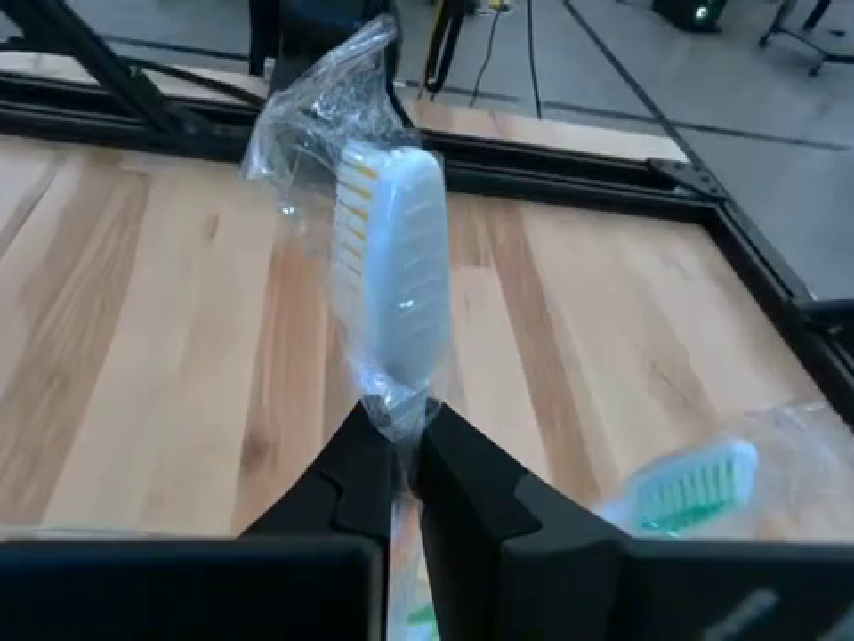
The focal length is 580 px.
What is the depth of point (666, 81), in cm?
333.0
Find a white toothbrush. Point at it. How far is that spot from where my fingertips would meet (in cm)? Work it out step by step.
Where the fingertips would meet: pixel (403, 421), depth: about 10.9 cm
White toothbrush: pixel (692, 488), depth: about 12.8 cm
Ahead = object depth - fingertip depth = 12.8 - 10.9 = 1.9 cm
Right of the fingertips: about 6.7 cm
Down from the fingertips: about 1.9 cm
Total distance = sqrt(ahead^2 + right^2 + down^2) = sqrt(1.9^2 + 6.7^2 + 1.9^2) = 7.2 cm
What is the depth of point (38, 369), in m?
0.324
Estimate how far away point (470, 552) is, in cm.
6.7
